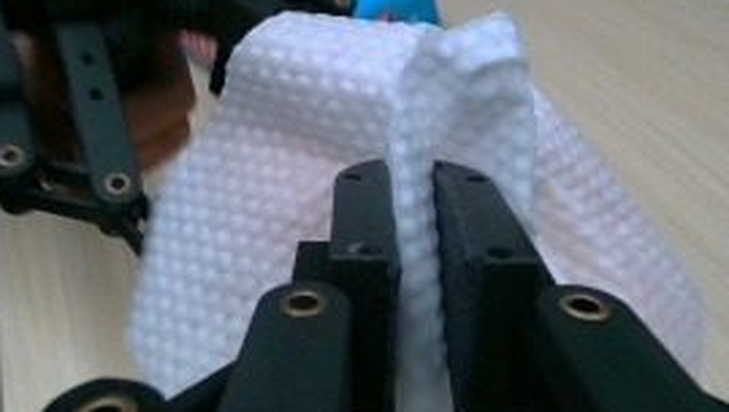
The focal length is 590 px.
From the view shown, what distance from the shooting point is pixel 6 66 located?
5.18 inches

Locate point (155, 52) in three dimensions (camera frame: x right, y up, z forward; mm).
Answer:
(-73, 54, 201)

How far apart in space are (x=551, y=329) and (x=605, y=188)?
64 mm

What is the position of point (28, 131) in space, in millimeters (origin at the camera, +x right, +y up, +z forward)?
(-75, 17, 129)

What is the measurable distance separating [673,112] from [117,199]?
36.5 cm

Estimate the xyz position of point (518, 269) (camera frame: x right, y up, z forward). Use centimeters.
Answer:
(1.8, -0.7, 7.1)

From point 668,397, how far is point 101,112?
12.7 cm

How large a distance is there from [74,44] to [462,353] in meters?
0.119

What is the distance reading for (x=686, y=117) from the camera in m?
0.380

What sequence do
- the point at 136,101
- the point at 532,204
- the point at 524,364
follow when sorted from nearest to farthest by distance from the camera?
the point at 524,364 < the point at 532,204 < the point at 136,101

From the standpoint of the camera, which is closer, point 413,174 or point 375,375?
point 375,375

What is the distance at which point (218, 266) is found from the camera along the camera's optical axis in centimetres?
11.1

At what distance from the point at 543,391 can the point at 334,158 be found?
0.058m

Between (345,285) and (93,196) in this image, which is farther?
(93,196)

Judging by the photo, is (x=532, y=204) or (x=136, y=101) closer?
(x=532, y=204)

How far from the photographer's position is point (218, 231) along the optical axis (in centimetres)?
11.3

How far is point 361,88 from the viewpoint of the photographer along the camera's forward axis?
97 mm

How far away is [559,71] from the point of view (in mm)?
408

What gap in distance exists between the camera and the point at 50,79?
0.527ft

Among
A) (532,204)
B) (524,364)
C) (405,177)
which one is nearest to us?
(524,364)

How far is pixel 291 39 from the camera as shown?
11.1 centimetres

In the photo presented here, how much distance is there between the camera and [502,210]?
85 millimetres
